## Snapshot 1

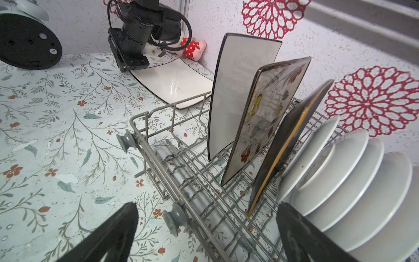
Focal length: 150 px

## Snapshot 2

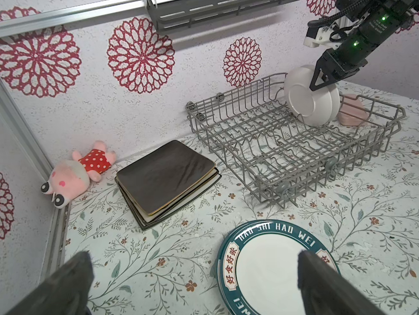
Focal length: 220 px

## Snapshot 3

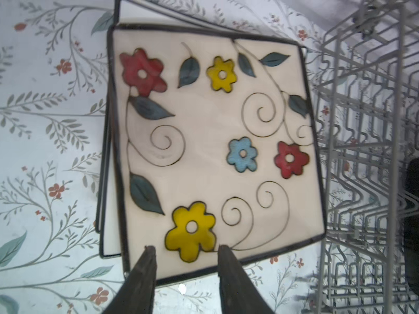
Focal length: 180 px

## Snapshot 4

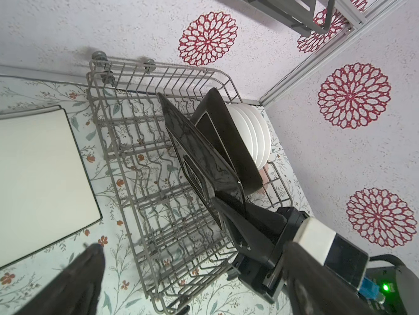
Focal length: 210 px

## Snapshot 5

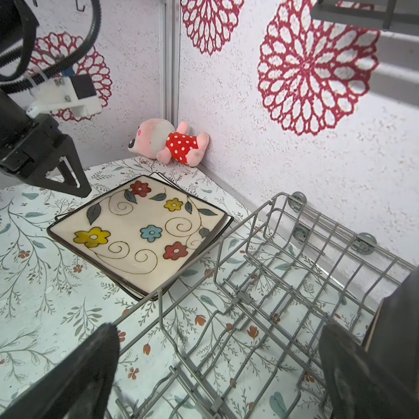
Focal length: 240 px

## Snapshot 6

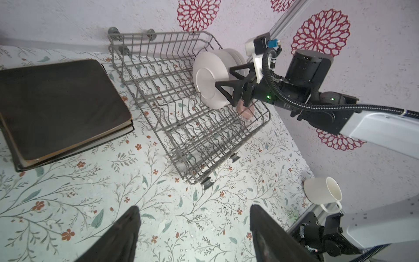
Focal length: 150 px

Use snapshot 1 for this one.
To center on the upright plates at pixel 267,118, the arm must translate right.
